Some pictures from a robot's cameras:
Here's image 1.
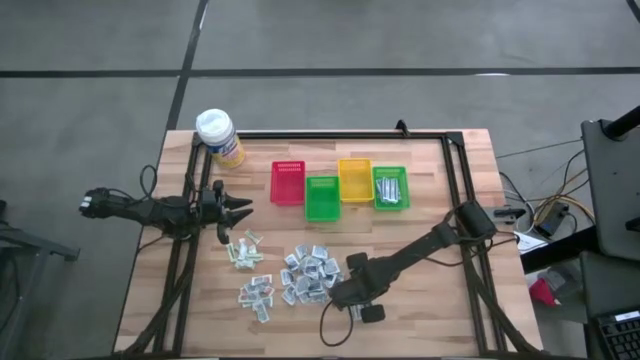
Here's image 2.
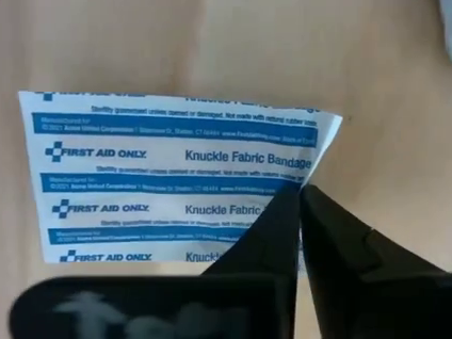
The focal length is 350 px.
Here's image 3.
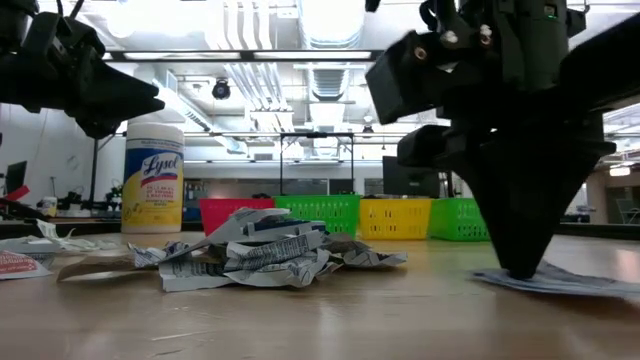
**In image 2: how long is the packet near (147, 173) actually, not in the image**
7.7 centimetres

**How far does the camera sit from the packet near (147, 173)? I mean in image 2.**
9.6 centimetres

